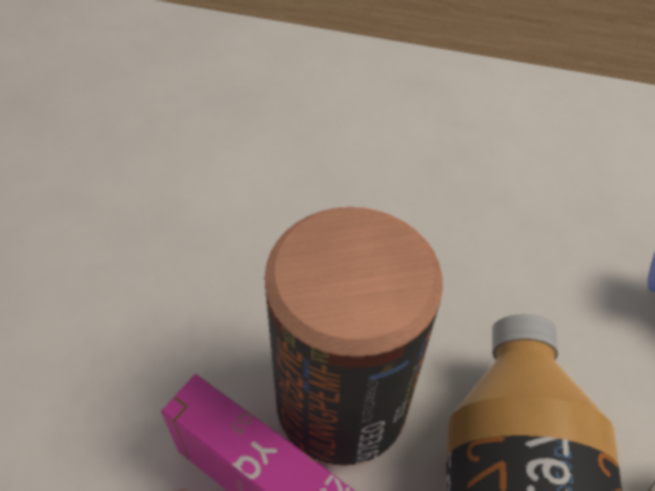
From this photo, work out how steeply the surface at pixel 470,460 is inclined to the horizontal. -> Around 56°
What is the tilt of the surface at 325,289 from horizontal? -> Around 0°
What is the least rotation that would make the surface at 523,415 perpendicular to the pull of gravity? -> Around 18°
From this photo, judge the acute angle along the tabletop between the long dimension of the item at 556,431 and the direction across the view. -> Around 83°
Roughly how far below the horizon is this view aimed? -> Around 54°
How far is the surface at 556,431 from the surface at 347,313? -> Around 4 in
